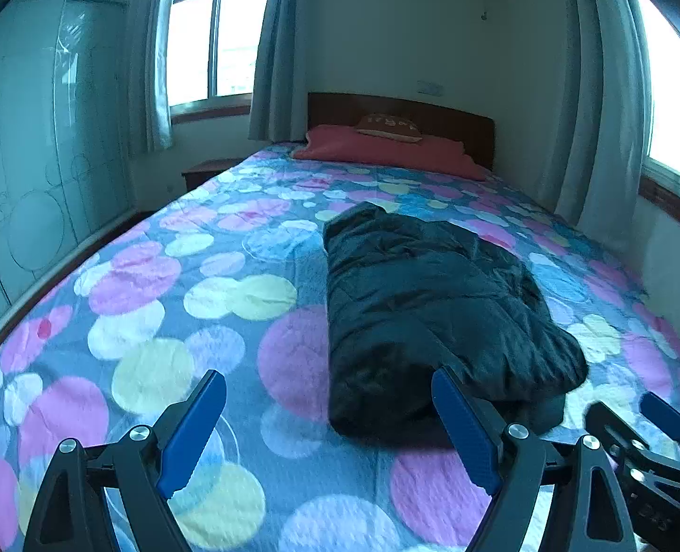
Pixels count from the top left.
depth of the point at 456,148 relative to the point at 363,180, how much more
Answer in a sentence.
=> Along the viewing axis, the point at 456,148 lies beyond the point at 363,180 by 46.5cm.
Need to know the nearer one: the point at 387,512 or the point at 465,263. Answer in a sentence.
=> When the point at 387,512 and the point at 465,263 are compared by distance to the camera, the closer is the point at 387,512.
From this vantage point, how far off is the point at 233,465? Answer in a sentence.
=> The distance between the lens and the point at 233,465 is 17.9cm.
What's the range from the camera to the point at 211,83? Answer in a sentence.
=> The estimated depth of the point at 211,83 from the camera is 163.5cm.
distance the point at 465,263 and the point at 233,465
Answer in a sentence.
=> A straight line from the point at 465,263 to the point at 233,465 would be 29.4cm long.
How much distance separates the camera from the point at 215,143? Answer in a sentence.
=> Seen from the camera, the point at 215,143 lies at a depth of 174.6cm.
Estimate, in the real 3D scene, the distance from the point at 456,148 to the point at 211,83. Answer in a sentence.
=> The distance of the point at 456,148 from the point at 211,83 is about 174.9cm.
